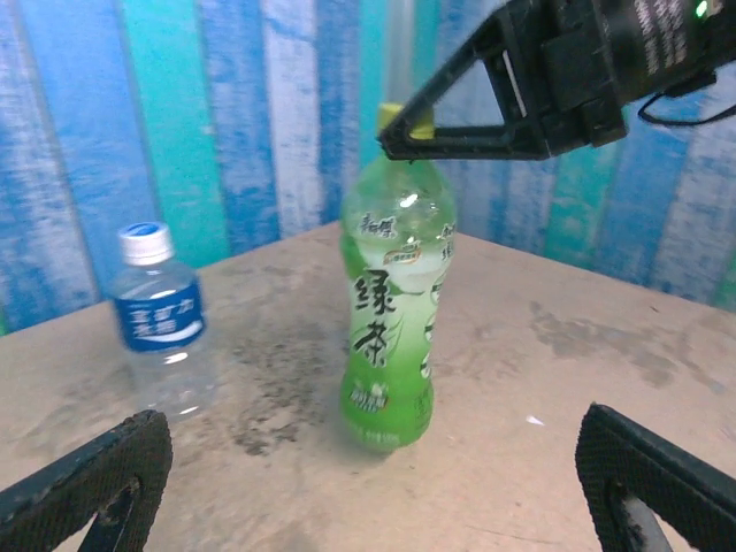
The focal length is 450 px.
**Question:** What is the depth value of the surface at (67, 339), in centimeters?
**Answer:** 46.6 centimeters.

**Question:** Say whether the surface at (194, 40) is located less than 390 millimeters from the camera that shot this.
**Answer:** No.

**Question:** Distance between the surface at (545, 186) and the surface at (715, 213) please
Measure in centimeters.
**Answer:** 22.7 centimeters.

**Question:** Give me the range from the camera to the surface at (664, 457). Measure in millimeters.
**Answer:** 69 millimeters.

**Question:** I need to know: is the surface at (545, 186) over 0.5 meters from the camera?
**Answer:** Yes.

